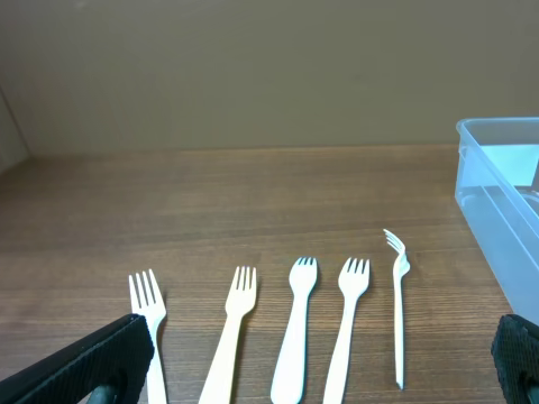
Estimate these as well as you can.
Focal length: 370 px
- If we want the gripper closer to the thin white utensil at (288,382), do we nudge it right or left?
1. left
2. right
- 1
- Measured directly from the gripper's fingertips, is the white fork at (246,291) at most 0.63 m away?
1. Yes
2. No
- 1
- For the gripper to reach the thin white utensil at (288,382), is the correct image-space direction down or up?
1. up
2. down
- 2
